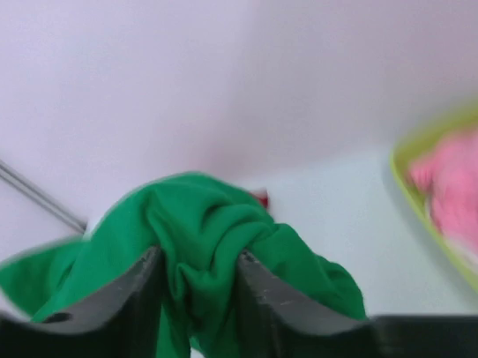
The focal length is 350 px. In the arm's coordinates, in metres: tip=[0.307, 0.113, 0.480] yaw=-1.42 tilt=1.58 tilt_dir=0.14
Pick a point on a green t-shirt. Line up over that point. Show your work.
Green t-shirt: at (205, 208)
Spot straight below the gripper: (196, 252)
Offset right in the image ~ 0.008 m
Offset up in the image ~ 0.016 m
Image right, in the arm's axes = (cos(yaw), sin(yaw)) = (cos(-1.42), sin(-1.42)) = (0.150, -0.989)
Image up, in the arm's axes = (-sin(yaw), cos(yaw)) = (0.989, 0.150)
Move = offset right * image right + offset up * image up = 0.008 * (0.150, -0.989) + 0.016 * (0.989, 0.150) = (0.017, -0.006) m
Target = tip + move = (0.307, 0.113) + (0.017, -0.006) = (0.324, 0.107) m
Length of the move = sqrt(0.017**2 + (-0.006)**2) = 0.018 m
Lined up before moving (within 0.02 m)? 0.018 < 0.02, so yes
